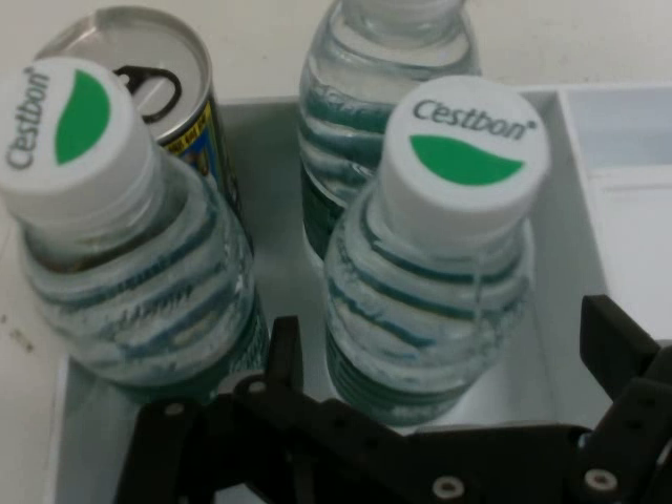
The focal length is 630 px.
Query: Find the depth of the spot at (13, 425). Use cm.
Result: The range from the camera to the spot at (13, 425) is 28.0 cm.
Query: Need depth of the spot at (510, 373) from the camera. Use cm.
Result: The spot at (510, 373) lies at roughly 28.2 cm from the camera.
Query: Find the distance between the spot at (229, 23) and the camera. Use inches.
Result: The spot at (229, 23) sits 15.3 in from the camera.
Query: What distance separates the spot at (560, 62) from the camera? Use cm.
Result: From where the picture was taken, the spot at (560, 62) is about 37.2 cm away.
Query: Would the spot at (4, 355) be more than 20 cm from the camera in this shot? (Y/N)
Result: Y
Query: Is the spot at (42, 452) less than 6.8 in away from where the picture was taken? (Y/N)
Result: N
